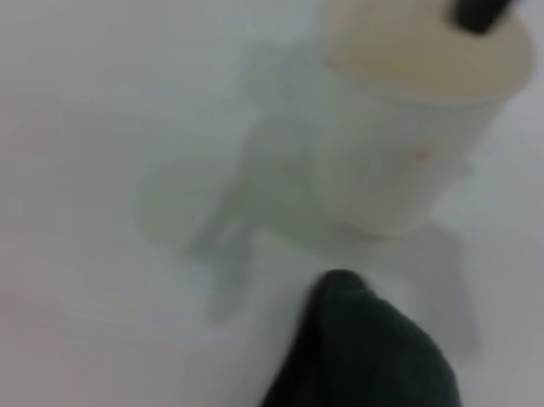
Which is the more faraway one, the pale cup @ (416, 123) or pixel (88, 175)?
Pixel (88, 175)
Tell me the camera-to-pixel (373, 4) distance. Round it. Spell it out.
Twenty-three centimetres
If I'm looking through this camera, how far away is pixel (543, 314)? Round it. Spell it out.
Twenty-five centimetres
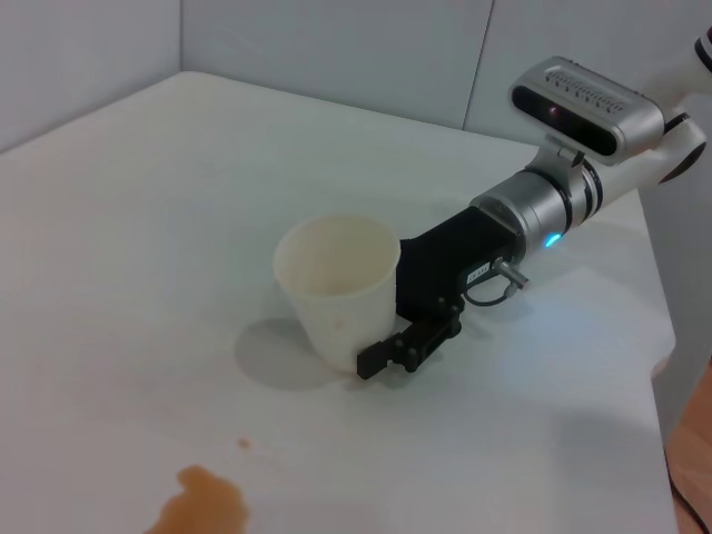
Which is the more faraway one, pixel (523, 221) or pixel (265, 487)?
Pixel (523, 221)
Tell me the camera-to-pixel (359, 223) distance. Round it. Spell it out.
Forty-two centimetres
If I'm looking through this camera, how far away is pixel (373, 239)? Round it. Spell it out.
Forty-two centimetres
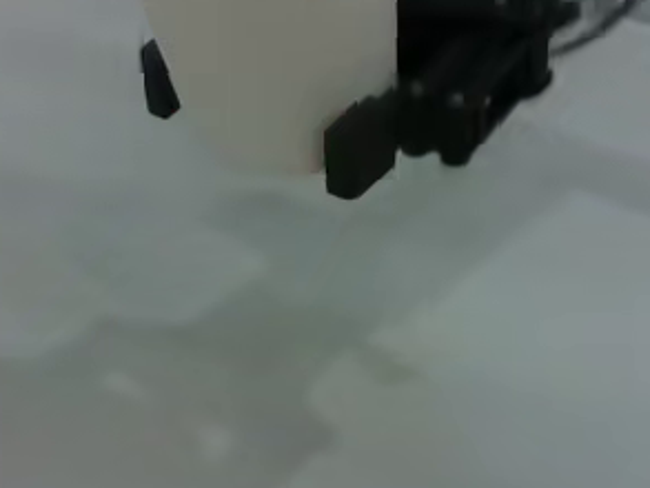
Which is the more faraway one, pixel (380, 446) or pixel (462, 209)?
Pixel (462, 209)
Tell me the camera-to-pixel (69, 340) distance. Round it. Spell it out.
Forty-seven centimetres
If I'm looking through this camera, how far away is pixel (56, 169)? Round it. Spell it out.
Fifty-seven centimetres
